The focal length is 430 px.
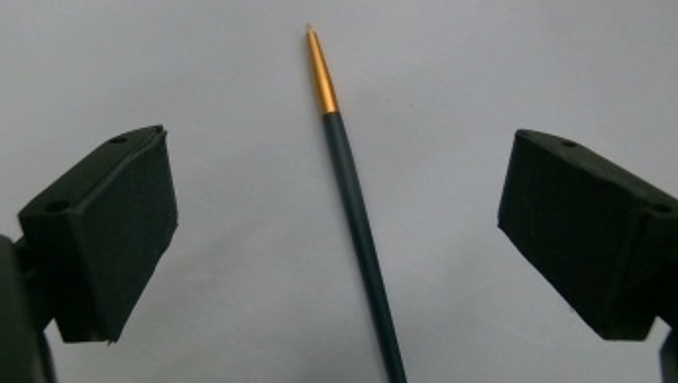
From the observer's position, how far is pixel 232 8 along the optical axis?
0.17 metres

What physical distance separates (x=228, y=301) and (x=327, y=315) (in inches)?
1.37

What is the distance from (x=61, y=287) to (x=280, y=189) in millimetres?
95

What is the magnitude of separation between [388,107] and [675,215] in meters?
0.11

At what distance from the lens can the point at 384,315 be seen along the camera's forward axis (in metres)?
0.15

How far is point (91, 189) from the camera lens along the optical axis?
6.9cm

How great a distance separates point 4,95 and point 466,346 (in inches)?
7.50

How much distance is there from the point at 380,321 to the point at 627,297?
88 millimetres

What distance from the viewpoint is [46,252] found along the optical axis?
65 millimetres

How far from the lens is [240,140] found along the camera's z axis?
15.9cm

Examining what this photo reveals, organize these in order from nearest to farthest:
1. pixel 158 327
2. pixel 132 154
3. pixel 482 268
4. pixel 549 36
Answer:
1. pixel 132 154
2. pixel 158 327
3. pixel 482 268
4. pixel 549 36

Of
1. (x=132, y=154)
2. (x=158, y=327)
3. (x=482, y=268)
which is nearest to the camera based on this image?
(x=132, y=154)

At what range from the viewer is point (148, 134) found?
0.09m

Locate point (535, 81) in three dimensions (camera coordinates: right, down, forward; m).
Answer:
(0.085, -0.048, 0.189)

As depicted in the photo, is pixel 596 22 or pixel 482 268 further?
pixel 596 22

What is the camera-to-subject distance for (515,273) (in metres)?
0.17

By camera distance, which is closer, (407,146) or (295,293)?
(295,293)

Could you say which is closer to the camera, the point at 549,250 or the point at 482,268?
the point at 549,250

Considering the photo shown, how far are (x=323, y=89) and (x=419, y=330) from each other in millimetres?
97

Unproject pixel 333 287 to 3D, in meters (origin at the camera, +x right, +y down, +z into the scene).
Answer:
(-0.002, 0.034, 0.153)

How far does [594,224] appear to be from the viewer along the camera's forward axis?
0.08 meters

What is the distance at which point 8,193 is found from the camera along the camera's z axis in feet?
0.46

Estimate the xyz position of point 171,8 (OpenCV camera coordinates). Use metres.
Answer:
(-0.066, -0.073, 0.165)
